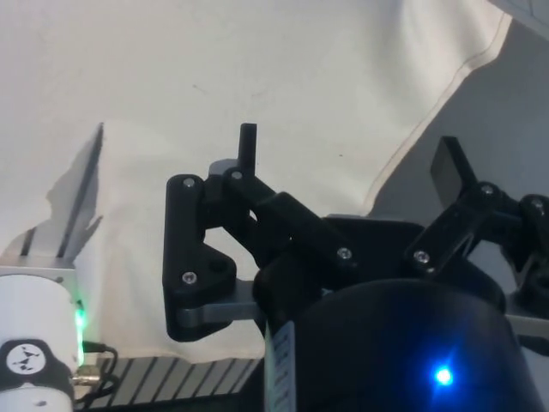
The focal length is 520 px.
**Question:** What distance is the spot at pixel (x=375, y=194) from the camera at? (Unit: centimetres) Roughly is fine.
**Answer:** Estimated at 79 centimetres.

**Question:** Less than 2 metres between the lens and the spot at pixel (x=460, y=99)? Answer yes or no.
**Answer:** yes

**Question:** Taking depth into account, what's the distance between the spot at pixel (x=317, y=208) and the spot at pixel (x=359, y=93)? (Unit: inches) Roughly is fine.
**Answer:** About 7 inches, straight-line.

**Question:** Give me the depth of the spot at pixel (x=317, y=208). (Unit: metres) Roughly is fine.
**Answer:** 0.76 metres.

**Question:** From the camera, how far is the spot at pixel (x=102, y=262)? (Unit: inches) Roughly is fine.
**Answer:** About 26 inches from the camera.

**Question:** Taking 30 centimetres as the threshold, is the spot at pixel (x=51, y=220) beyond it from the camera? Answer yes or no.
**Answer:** yes

